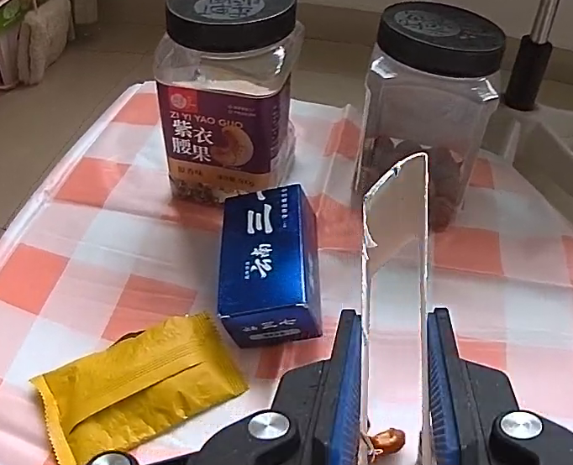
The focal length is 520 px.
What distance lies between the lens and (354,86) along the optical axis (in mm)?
1085

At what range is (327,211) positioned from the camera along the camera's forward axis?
16.63 inches

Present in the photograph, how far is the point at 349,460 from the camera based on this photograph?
8.1 centimetres

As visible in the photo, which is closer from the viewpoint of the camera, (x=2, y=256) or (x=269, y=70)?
(x=269, y=70)

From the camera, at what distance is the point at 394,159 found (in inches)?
15.07

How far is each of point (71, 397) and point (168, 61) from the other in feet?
0.751

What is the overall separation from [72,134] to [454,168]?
82.5 cm

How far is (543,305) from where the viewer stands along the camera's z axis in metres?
0.353

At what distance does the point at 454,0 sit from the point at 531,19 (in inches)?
7.84

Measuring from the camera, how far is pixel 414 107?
0.344 metres

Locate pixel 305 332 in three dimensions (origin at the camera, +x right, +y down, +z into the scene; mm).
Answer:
(11, 63, 323)

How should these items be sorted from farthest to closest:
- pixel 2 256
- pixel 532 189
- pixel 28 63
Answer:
pixel 28 63, pixel 532 189, pixel 2 256

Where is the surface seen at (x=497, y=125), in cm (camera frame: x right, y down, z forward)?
(32.2, -16.5, 73.7)

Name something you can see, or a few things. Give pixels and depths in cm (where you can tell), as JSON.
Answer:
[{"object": "blue box", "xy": [267, 271], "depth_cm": 32.5}, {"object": "flat snack package", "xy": [397, 284]}, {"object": "yellow packet", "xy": [128, 401], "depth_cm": 29.5}]

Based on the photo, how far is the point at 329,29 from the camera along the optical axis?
47.90 inches

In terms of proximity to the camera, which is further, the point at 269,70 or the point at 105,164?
the point at 105,164

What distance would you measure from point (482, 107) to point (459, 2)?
935mm

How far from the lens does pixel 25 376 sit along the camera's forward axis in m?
0.316
